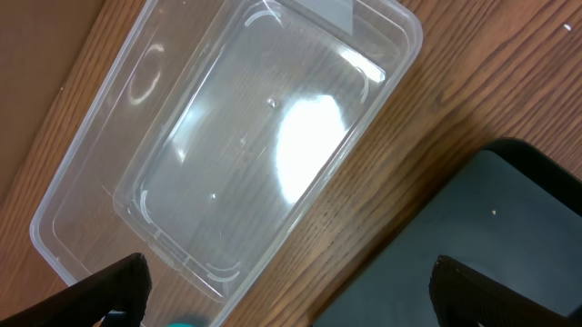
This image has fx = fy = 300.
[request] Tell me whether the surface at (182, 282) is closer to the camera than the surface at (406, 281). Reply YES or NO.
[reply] NO
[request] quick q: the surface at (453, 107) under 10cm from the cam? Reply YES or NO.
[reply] NO
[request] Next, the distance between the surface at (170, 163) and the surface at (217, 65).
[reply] 12.2cm
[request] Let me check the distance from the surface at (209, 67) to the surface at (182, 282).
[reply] 24.7cm
